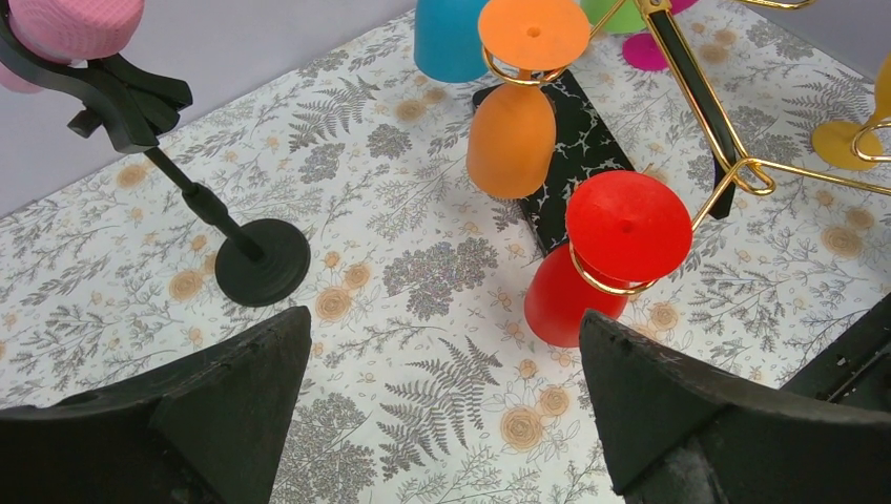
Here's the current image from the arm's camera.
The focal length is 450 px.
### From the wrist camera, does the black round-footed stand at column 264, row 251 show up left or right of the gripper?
Left

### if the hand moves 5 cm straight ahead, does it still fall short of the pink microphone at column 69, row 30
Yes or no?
Yes

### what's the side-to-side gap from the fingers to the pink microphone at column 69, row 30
Left: 16.2 cm

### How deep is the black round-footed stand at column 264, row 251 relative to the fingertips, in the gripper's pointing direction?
25.5 cm

